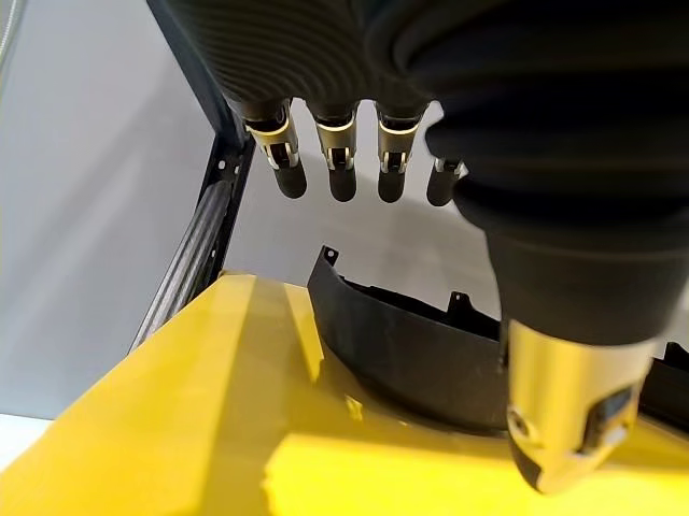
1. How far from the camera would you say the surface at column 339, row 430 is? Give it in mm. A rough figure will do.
137
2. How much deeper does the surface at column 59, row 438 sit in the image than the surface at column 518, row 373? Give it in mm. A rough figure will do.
25
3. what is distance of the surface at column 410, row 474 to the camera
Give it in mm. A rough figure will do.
125
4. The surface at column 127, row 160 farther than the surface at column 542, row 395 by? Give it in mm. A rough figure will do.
495
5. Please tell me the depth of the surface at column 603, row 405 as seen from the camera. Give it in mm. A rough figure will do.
66
